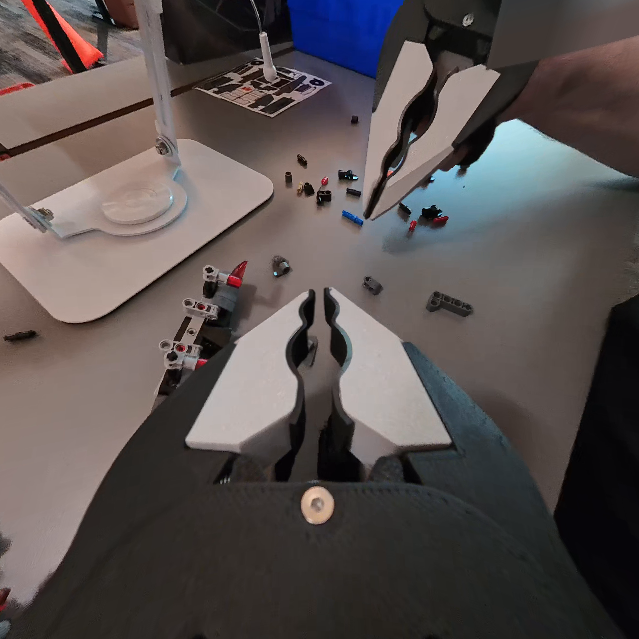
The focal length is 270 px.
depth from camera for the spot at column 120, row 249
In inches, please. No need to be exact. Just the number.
9
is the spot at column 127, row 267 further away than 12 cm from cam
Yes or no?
Yes
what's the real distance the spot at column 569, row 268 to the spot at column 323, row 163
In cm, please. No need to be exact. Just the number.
27
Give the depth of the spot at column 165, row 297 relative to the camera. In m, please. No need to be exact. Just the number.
0.21
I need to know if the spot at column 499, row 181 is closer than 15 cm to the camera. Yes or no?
No
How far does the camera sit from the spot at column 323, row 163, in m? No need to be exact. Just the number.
0.31
